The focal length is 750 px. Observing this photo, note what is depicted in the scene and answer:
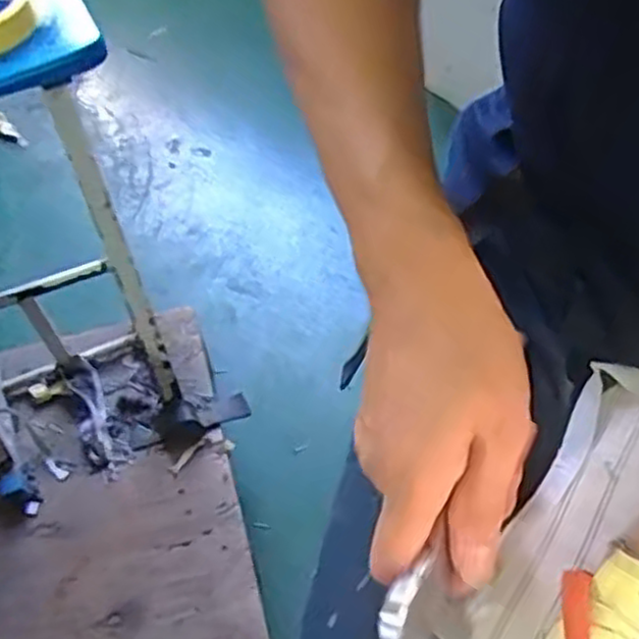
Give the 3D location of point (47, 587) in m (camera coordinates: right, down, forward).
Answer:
(-0.316, 0.312, 0.857)

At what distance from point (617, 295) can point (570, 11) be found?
138 millimetres

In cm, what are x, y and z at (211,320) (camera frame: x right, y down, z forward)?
(-17.9, 0.4, 125.6)

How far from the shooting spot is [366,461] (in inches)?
13.28

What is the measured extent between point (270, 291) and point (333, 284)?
111 millimetres

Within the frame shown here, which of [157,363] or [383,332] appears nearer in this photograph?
[383,332]

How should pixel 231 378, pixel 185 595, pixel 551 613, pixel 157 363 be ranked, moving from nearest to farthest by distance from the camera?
pixel 551 613
pixel 185 595
pixel 157 363
pixel 231 378

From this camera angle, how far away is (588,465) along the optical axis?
0.358 m

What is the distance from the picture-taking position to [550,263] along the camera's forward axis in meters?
0.408

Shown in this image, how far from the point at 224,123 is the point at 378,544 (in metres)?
1.444

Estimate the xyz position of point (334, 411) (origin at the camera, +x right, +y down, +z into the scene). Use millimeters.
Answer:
(22, 133, 1076)

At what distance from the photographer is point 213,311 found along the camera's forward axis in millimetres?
1270

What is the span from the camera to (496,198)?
1.404 ft

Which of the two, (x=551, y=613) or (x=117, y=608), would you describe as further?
(x=117, y=608)

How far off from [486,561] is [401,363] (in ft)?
0.303

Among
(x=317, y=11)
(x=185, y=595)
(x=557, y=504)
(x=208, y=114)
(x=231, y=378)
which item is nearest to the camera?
(x=557, y=504)

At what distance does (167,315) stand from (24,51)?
52.0cm

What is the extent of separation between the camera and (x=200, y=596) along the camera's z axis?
0.837m

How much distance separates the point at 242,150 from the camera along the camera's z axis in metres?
1.592

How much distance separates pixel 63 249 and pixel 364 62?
1278 millimetres

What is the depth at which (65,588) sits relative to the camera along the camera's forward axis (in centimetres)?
85.6

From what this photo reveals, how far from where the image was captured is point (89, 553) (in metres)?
0.888

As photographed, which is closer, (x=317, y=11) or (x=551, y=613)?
(x=551, y=613)
